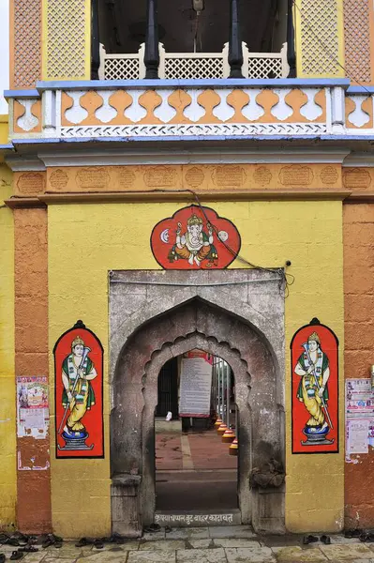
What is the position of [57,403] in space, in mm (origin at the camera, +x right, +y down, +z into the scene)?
(-1450, 1371, 7035)

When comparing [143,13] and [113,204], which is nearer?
[113,204]

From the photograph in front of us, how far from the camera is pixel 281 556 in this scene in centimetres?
627

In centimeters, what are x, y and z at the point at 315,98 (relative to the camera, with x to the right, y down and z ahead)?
(146, -207, 711)

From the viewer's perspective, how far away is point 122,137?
6.95 meters

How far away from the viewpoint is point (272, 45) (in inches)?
383

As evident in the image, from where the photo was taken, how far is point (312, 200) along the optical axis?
23.4 feet

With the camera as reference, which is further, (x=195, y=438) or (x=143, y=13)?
(x=195, y=438)

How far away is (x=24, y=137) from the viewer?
7.19 meters

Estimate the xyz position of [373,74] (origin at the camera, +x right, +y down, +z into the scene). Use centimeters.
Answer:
(215, -239, 725)

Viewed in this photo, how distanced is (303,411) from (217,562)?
1860 millimetres

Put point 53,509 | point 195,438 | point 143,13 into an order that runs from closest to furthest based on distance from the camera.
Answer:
point 53,509, point 143,13, point 195,438

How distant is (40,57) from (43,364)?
3.53 meters

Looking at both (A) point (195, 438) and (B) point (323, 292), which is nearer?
(B) point (323, 292)

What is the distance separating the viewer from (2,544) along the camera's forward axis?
674cm

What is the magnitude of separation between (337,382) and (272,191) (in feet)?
7.47

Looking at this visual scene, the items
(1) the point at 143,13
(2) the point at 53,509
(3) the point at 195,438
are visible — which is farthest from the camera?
(3) the point at 195,438

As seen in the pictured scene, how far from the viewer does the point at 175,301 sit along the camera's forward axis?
7098 millimetres

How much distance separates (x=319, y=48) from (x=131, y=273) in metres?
3.37

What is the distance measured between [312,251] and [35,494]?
414 centimetres

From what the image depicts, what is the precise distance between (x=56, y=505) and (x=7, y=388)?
1419 mm

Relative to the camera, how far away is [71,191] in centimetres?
709

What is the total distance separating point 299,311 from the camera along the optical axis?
711 centimetres
